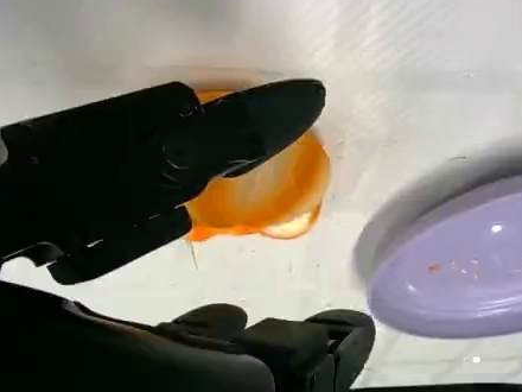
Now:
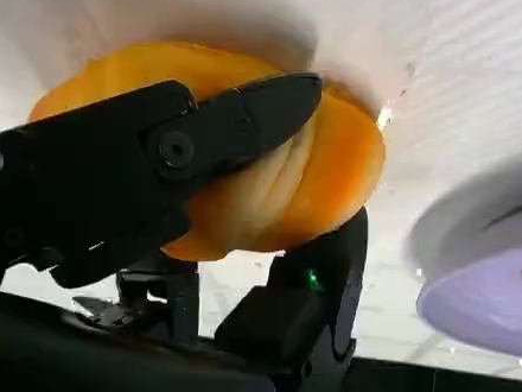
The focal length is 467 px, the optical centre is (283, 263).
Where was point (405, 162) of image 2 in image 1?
[344, 201]
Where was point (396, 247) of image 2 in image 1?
[345, 266]
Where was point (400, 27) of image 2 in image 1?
[334, 128]
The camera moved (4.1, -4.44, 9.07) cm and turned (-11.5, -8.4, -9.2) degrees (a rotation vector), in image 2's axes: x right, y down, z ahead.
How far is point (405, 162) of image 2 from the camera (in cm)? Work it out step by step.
Match in image 1: (344, 201)
Lens distortion: small
Corrected for the turn = (344, 201) rotated by (11.5, 8.4, 9.2) degrees = (438, 116)
Disparity in y = 116 − 162 = -46 px
Pixels from centre = 116 − 263 = -147 px
Depth = (focal length × move down − pixels from centre × move ahead) ÷ disparity = (467 × (-4.44) − (-147) × 9.07) ÷ (-46) = (-2073.48 − (-1333.29)) ÷ (-46) = -740.19 ÷ (-46) = 16.1 cm
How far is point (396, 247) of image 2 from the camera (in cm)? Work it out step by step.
Match in image 1: (345, 266)
Lens distortion: small
Corrected for the turn = (345, 266) rotated by (11.5, 8.4, 9.2) degrees = (425, 186)
Disparity in y = 186 − 247 = -61 px
Pixels from centre = 186 − 263 = -77 px
Depth = (focal length × move down − pixels from centre × move ahead) ÷ disparity = (467 × (-4.44) − (-77) × 9.07) ÷ (-61) = (-2073.48 − (-698.39)) ÷ (-61) = -1375.09 ÷ (-61) = 22.5 cm
